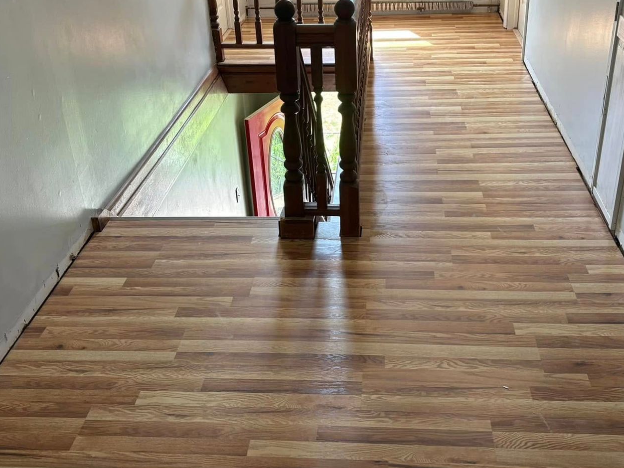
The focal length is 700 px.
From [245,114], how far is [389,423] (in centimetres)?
511

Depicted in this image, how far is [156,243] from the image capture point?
3133mm

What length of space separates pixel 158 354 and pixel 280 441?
613 mm

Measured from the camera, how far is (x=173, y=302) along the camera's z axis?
2.71 meters

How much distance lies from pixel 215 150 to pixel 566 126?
2802mm

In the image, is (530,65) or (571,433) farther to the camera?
(530,65)

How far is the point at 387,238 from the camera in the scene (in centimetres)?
308

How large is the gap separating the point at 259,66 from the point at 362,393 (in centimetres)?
356

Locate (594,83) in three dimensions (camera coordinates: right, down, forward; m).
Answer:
(1.43, -0.76, 3.48)

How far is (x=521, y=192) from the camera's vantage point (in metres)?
3.47

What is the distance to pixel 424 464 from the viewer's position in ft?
6.38

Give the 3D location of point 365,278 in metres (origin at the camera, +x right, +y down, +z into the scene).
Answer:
(0.21, 0.18, 2.80)

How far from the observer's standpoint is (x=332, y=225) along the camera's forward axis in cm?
321

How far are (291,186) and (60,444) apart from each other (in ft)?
4.54

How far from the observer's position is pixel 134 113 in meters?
3.71

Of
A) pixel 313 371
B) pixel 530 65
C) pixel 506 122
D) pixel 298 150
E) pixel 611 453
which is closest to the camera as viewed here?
pixel 611 453

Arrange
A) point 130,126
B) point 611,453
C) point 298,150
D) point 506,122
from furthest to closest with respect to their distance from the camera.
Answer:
point 506,122 > point 130,126 > point 298,150 > point 611,453

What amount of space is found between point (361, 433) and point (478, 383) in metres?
0.43

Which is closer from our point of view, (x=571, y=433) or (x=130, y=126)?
(x=571, y=433)

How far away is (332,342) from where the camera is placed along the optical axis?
244 centimetres

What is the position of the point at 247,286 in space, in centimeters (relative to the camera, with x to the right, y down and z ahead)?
(-25, 21, 278)

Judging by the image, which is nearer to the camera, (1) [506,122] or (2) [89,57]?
(2) [89,57]

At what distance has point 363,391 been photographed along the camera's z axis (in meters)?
2.22
